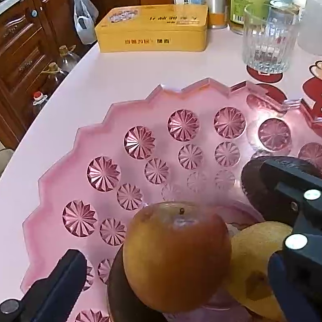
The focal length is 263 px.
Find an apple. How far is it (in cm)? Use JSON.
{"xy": [175, 255], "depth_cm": 12.9}
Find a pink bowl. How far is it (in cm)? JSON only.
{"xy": [56, 202], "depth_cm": 18.3}
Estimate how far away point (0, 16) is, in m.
0.779
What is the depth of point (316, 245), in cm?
7.4
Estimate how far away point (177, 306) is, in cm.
13.3
